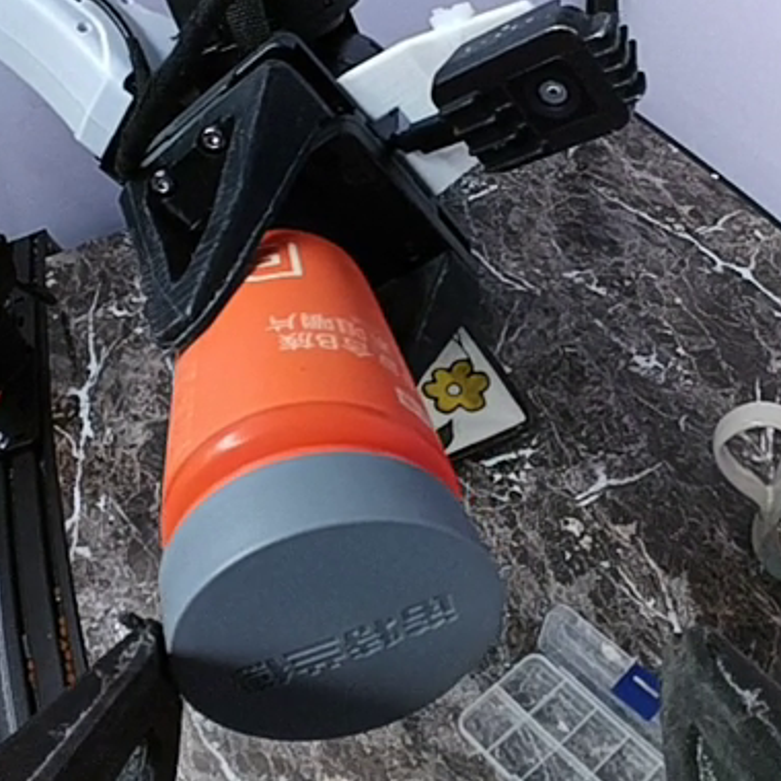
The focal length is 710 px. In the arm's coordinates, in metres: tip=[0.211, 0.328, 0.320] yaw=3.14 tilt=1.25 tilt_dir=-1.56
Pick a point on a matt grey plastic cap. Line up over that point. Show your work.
Matt grey plastic cap: pixel (329, 588)
Spot straight below the gripper: (422, 685)
Gap right in the image ≈ -0.011 m
Gap up in the image ≈ 0.007 m
Image right, in the arm's axes = (cos(yaw), sin(yaw)) = (cos(3.14), sin(3.14)) = (-1.000, 0.002)
Image up, in the arm's axes = (-sin(yaw), cos(yaw)) = (-0.002, -1.000)
Move = gap right · image right + gap up · image up = -0.011 · (-1.000, 0.002) + 0.007 · (-0.002, -1.000) = (0.011, -0.007) m
Target = tip + move = (0.211, 0.328) + (0.011, -0.007) = (0.222, 0.321) m
Length of the move = √(0.011² + (-0.007)²) = 0.013 m
Already lined up (within 0.02 m)? 0.013 < 0.02, so yes
